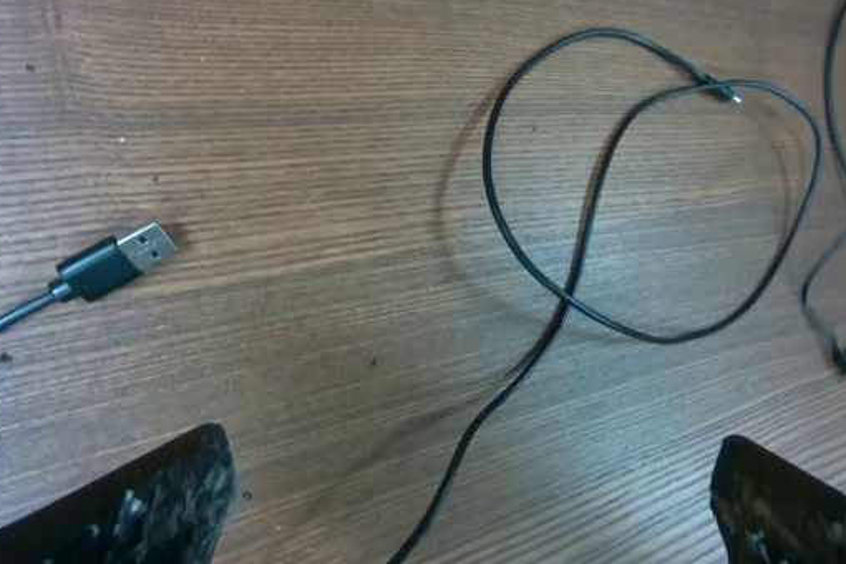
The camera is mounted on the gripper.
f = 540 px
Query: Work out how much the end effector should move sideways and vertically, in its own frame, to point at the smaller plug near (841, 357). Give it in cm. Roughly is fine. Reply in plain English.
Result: You'd move 25 cm right and 14 cm down.
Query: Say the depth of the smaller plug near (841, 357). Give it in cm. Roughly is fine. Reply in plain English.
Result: About 36 cm.
